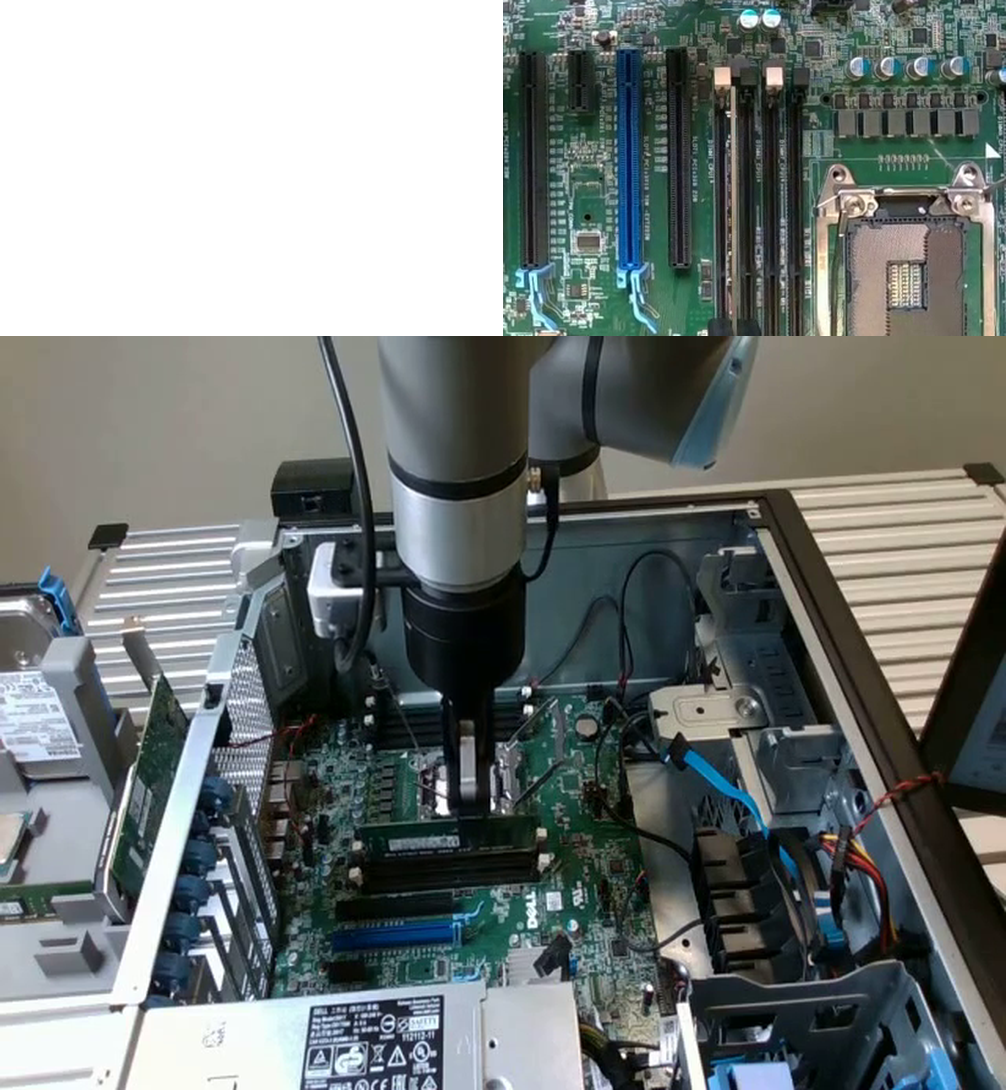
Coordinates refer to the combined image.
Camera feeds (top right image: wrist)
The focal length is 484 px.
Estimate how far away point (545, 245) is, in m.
0.202
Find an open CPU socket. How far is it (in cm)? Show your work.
Location: (909, 277)
Edge pixels: (816, 279), (995, 276)
Apparent size = √((995 - 816)² + (279 - 276)²) = 179 px
Actual size ≈ 7.7 cm
Depth = focal length · actual size / apparent size = 484 · 7.7 / 179 = 20.8 cm
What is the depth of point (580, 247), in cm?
20.6
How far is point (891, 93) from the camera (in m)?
0.204
